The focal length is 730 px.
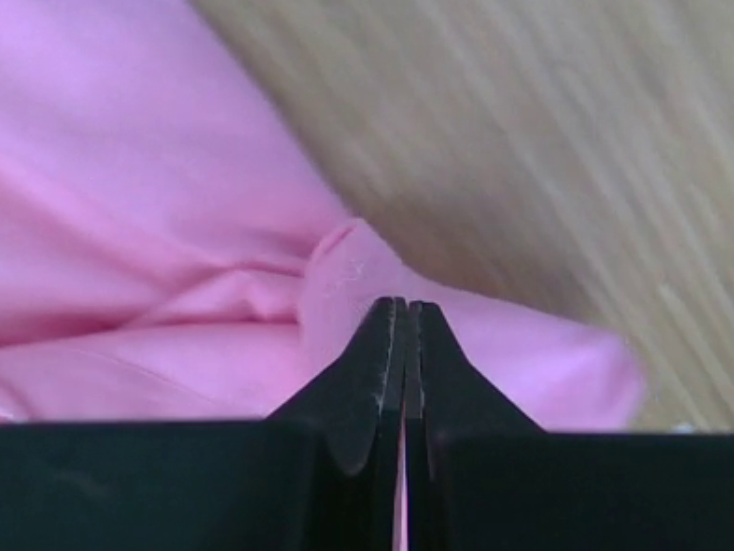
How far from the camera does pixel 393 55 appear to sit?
0.21 metres

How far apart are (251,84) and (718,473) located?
18.2 centimetres

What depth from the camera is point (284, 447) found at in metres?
0.04

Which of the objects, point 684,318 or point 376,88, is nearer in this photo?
point 376,88

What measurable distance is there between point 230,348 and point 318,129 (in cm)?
6.7

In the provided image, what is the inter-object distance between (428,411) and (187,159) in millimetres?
127

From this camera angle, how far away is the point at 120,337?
19.2cm

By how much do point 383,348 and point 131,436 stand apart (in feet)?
0.25

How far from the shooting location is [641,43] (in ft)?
0.75

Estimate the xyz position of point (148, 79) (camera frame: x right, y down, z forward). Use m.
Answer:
(-0.055, -0.049, 0.184)

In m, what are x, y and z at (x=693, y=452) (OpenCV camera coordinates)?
(0.015, 0.008, 0.034)

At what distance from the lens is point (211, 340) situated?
19.5cm

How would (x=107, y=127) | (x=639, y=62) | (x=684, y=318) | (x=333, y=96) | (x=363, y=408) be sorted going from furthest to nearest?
1. (x=684, y=318)
2. (x=639, y=62)
3. (x=333, y=96)
4. (x=107, y=127)
5. (x=363, y=408)

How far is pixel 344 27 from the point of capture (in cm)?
20.3

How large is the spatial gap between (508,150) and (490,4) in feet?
0.15

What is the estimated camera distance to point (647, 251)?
0.852ft

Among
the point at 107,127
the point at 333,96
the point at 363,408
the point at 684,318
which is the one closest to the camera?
the point at 363,408

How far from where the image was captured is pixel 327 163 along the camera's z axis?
216mm

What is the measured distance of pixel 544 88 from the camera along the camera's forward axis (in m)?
0.23

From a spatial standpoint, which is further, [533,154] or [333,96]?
[533,154]

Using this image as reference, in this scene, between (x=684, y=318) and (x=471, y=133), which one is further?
(x=684, y=318)

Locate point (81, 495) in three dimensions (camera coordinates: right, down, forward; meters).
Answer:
(-0.013, 0.010, 0.034)

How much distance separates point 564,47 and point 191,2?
113 millimetres
